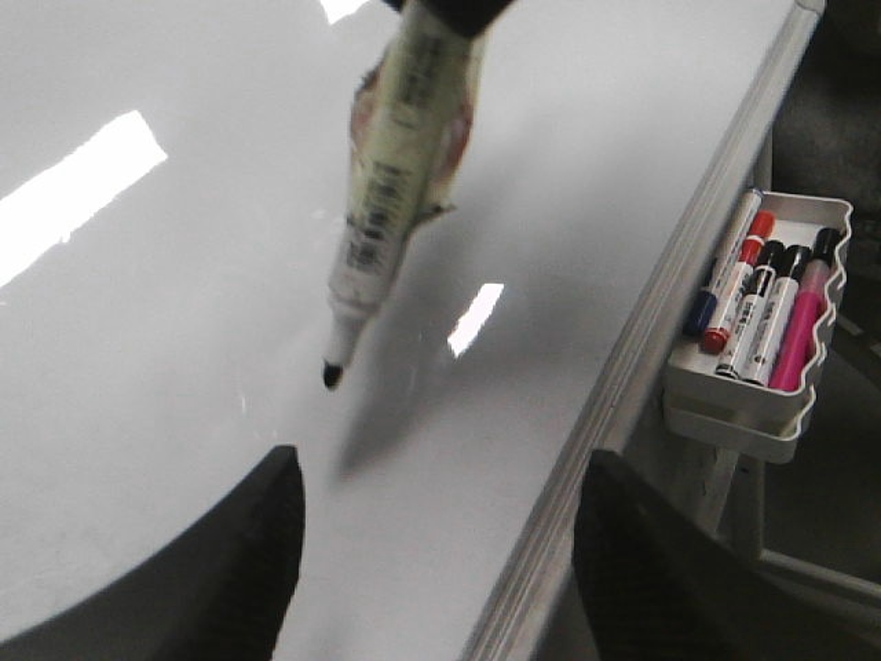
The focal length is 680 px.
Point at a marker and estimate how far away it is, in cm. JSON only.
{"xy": [398, 178], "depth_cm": 15.8}
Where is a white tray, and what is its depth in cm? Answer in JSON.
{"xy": [808, 384], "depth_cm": 42.3}
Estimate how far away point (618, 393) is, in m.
0.244
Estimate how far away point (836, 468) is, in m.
1.080
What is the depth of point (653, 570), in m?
0.080
